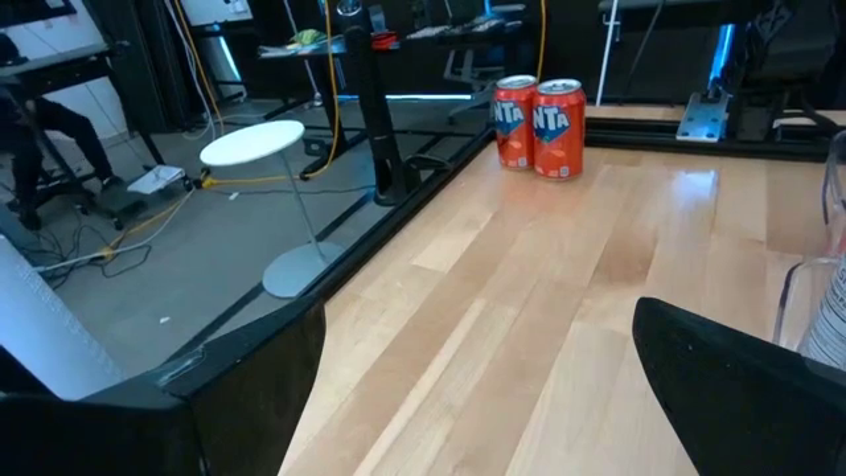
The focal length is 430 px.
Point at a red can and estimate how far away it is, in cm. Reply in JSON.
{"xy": [559, 99], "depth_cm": 52.6}
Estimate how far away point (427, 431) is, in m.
0.315
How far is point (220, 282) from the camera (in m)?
2.247
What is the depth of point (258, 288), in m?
2.119
